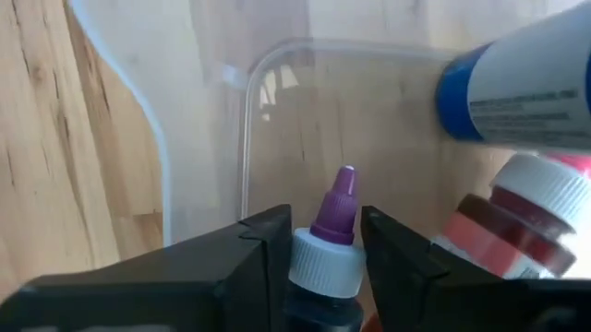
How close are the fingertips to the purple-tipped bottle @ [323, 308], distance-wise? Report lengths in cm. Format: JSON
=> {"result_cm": 3.1}
